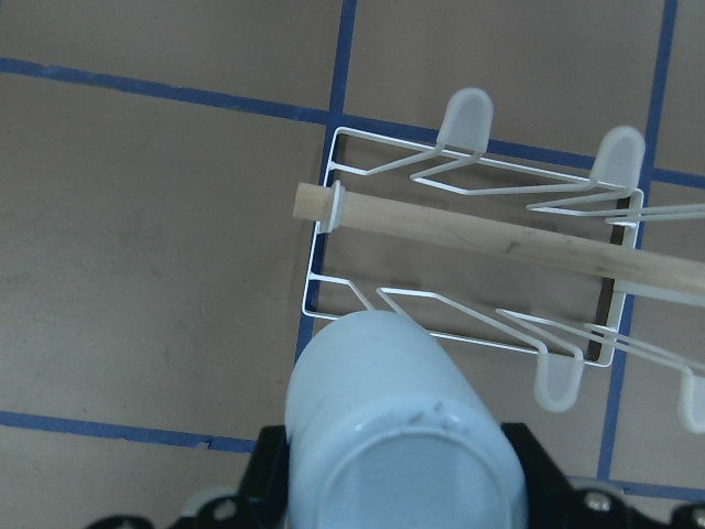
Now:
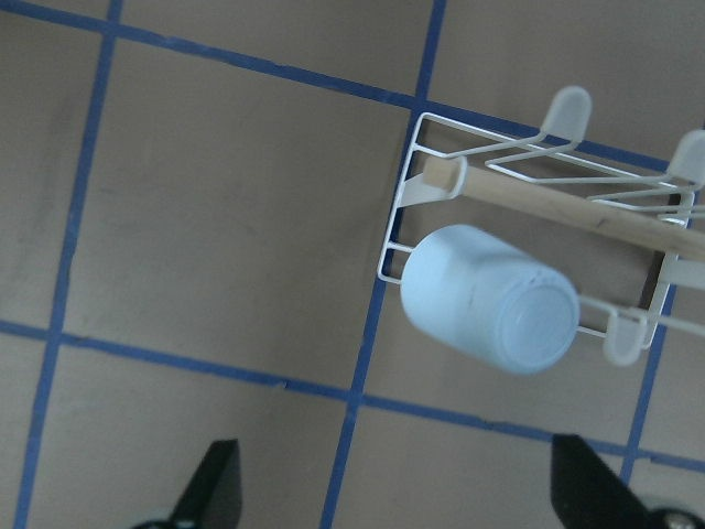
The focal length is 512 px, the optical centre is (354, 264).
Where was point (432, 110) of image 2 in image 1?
[348, 124]
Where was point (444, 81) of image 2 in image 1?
[359, 92]
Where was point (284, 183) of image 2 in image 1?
[190, 217]
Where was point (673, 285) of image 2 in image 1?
[630, 295]
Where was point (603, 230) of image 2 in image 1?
[515, 255]
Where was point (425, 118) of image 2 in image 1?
[341, 133]
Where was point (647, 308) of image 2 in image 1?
[604, 321]
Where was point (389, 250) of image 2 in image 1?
[313, 282]
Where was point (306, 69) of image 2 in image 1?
[205, 90]
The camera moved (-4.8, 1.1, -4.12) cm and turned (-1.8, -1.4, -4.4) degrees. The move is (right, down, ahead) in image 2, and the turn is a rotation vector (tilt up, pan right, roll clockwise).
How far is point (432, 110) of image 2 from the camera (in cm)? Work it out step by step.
Same point in image 1: (348, 124)
Lens distortion: small
Corrected for the turn = (348, 124) rotated by (1.8, 1.4, 4.4) degrees = (372, 107)
Parallax in x = 372 - 432 = -60 px
Pixels from centre = 372 - 354 = 18 px
Depth = (focal length * move right - pixels from centre * move ahead) / parallax = (512 * (-4.8) - 18 * (-4.12)) / (-60) = (-2457.6 - (-74.16)) / (-60) = -2383.44 / (-60) = 39.7 cm
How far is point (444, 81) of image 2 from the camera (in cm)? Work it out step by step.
Same point in image 1: (359, 92)
Lens distortion: small
Corrected for the turn = (359, 92) rotated by (1.8, 1.4, 4.4) degrees = (386, 75)
Parallax in x = 386 - 444 = -58 px
Pixels from centre = 386 - 354 = 32 px
Depth = (focal length * move right - pixels from centre * move ahead) / parallax = (512 * (-4.8) - 32 * (-4.12)) / (-58) = (-2457.6 - (-131.84)) / (-58) = -2325.76 / (-58) = 40.1 cm
